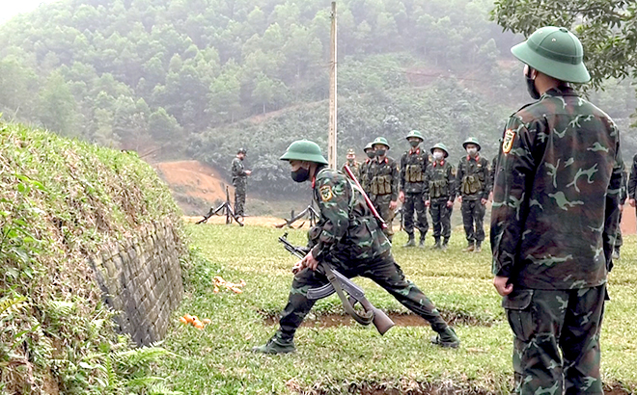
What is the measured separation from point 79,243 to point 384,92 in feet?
211

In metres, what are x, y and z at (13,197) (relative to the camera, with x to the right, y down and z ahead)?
(-1.61, 0.00, 3.82)

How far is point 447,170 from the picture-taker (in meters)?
14.7

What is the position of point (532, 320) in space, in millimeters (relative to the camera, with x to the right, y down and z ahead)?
(1082, 623, 3658)

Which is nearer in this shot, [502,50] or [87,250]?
[87,250]

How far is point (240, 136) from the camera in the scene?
6191 centimetres

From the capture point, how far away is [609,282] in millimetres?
10414

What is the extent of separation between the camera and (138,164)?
28.8 ft

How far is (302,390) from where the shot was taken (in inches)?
196

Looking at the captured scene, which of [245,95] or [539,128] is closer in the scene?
[539,128]

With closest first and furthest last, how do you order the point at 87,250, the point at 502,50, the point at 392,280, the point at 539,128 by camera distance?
the point at 539,128
the point at 87,250
the point at 392,280
the point at 502,50

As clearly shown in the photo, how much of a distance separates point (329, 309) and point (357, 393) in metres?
2.95

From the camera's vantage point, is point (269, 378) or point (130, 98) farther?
point (130, 98)

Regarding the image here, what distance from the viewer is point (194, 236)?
52.9ft

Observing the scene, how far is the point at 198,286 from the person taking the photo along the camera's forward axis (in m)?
8.87

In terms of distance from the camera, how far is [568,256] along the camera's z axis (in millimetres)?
3643

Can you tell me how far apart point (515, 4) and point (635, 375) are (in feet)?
36.6

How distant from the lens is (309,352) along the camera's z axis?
6.04m

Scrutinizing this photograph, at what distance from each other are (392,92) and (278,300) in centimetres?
6174

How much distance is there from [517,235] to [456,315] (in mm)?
4427

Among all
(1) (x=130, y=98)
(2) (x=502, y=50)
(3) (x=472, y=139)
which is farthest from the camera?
(2) (x=502, y=50)

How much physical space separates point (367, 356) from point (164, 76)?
69761mm

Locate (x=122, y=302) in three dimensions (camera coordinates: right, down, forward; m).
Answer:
(-1.34, 0.71, 4.92)
